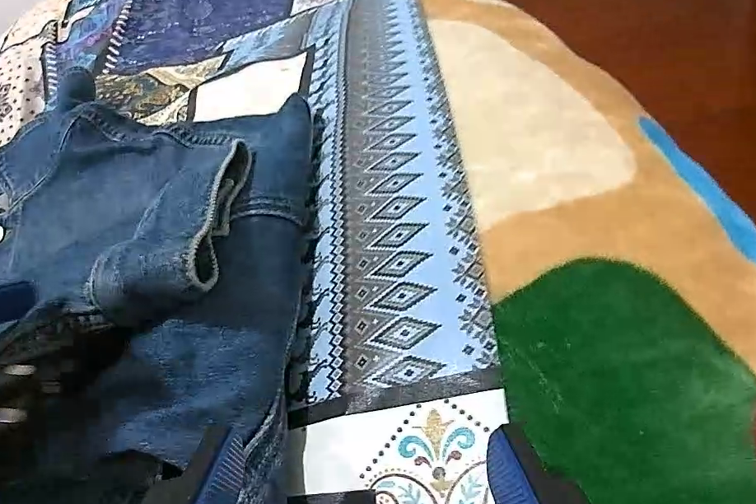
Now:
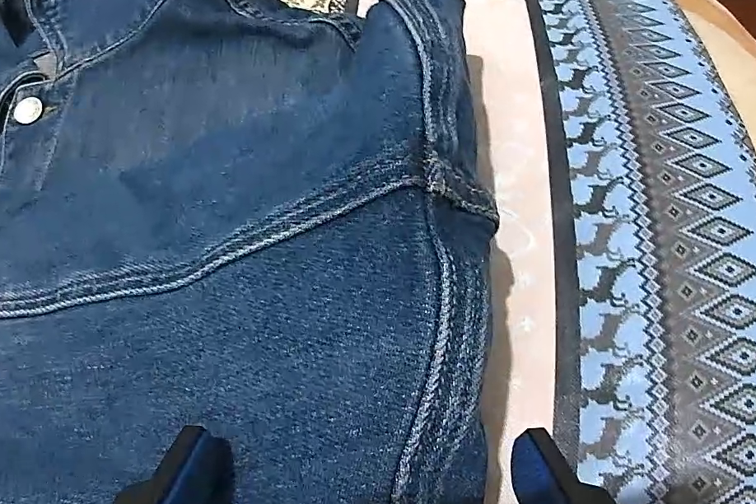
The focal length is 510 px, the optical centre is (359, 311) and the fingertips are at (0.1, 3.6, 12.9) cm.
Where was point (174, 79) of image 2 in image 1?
[78, 196]
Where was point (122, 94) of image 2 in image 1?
[49, 212]
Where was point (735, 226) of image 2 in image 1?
[407, 175]
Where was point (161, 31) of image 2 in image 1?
[66, 164]
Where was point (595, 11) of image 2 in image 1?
[345, 56]
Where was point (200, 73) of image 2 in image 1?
[93, 188]
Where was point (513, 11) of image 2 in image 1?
[291, 80]
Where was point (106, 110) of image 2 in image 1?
[41, 225]
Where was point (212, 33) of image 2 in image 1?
[96, 158]
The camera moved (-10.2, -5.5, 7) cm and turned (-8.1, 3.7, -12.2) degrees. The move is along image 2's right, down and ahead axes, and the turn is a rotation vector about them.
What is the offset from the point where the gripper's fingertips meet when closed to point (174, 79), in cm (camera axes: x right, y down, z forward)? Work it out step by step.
In image 1: (78, 196)
Lens distortion: too large to triangulate
Depth ≈ 20.5 cm
Right of the camera ≈ -8.5 cm
Down from the camera ≈ -10.6 cm
From the fingertips = (right, down, depth) − fingertips = (-8.5, -10.6, 20.5) − (0.1, 3.6, 12.9) = (-8.6, -14.2, 7.6) cm
Between the fingers? no
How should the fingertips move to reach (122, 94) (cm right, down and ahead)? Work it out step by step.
In image 1: (49, 212)
Lens distortion: too large to triangulate
Depth ≈ 20.7 cm
Right of the camera ≈ -11.2 cm
Down from the camera ≈ -10.3 cm
From the fingertips = (right, down, depth) − fingertips = (-11.2, -10.3, 20.7) − (0.1, 3.6, 12.9) = (-11.3, -13.9, 7.8) cm
Between the fingers? no
